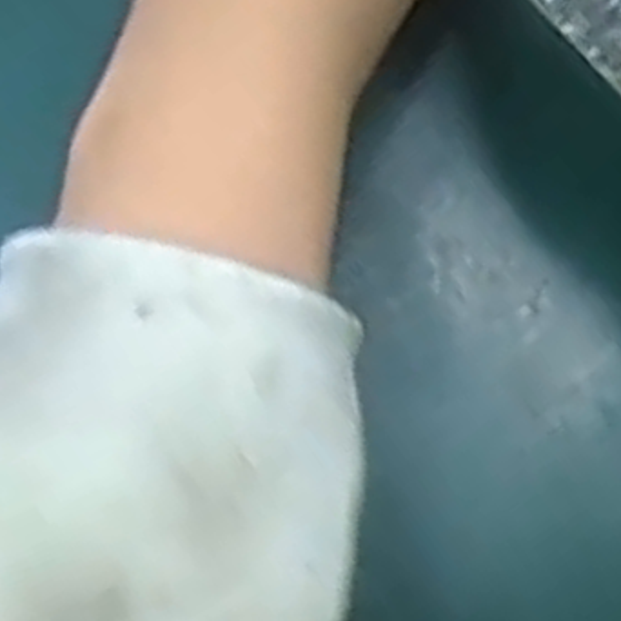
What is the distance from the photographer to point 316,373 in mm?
237

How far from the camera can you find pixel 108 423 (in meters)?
0.220

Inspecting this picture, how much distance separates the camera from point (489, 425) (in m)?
0.310

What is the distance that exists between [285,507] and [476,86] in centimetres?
15.4

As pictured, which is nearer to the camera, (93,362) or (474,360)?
(93,362)

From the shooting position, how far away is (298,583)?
0.720 ft

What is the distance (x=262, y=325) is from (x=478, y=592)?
0.107 metres

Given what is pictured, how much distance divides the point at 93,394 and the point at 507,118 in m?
0.157

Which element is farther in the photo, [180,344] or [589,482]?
[589,482]

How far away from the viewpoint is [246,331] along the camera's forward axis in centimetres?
23.2

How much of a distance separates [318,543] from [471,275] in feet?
0.380

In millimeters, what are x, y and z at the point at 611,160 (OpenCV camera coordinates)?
(71, -35, 336)

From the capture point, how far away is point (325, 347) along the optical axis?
0.790 feet

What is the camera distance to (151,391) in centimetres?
22.3

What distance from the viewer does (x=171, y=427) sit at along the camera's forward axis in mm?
220

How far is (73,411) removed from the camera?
0.222 metres

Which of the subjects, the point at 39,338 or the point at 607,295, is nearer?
the point at 39,338

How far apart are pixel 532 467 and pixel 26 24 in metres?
0.163

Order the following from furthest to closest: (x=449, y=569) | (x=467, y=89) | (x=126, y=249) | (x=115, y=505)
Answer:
(x=467, y=89), (x=449, y=569), (x=126, y=249), (x=115, y=505)

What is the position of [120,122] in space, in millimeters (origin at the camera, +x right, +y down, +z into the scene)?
(-35, -35, 267)

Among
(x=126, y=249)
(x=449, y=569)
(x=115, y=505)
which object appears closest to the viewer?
(x=115, y=505)

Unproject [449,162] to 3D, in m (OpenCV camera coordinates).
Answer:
(0.033, -0.035, 0.337)

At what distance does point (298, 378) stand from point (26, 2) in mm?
165
